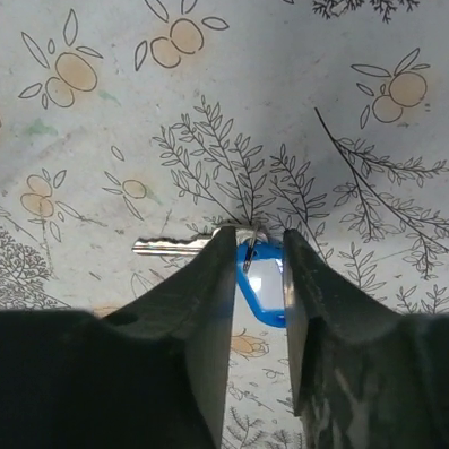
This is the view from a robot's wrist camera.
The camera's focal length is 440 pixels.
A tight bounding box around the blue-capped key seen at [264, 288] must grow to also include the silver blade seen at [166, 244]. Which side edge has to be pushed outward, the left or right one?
Left
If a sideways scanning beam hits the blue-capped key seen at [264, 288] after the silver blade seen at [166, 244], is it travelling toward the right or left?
Right
